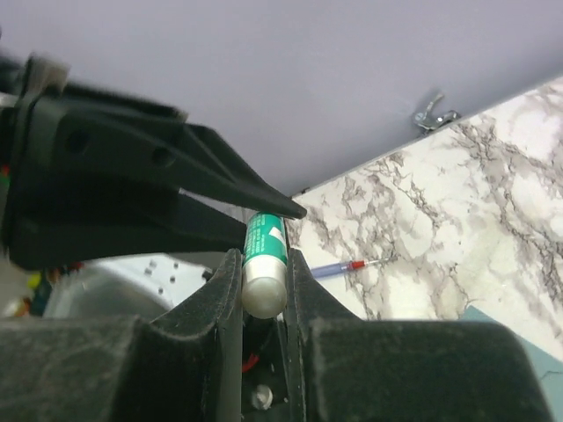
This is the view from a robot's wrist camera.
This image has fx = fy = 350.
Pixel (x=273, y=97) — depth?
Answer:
~22.3 in
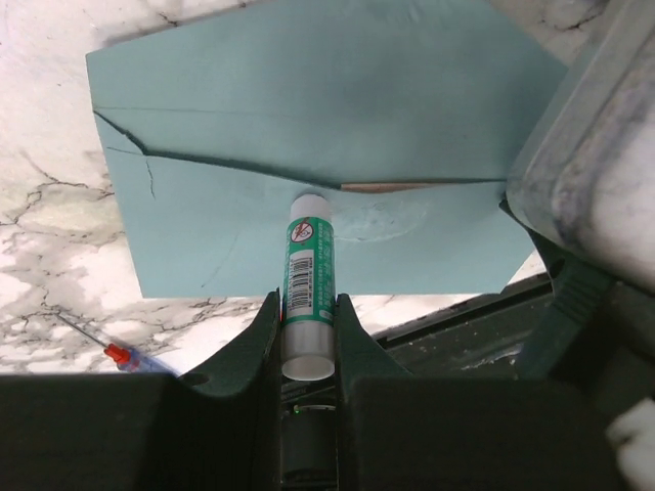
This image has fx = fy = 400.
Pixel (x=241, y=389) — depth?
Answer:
~2.5 in
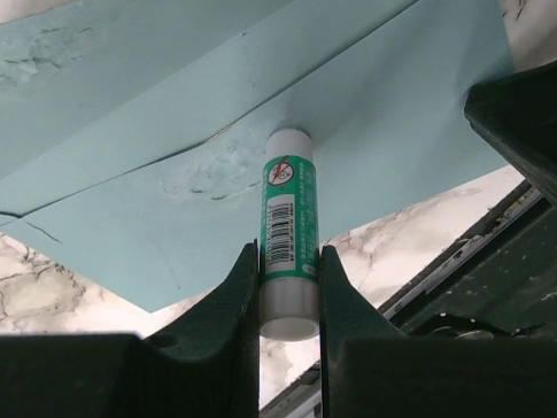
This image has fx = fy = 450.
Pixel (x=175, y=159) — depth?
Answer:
~7.2 in
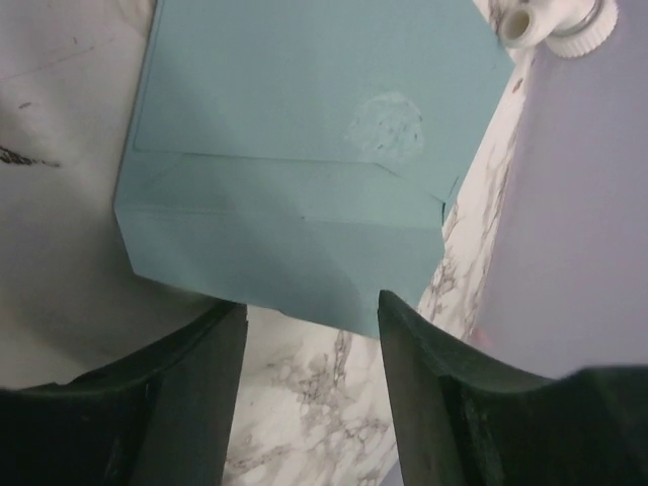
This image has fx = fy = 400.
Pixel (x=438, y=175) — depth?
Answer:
~9.0 in
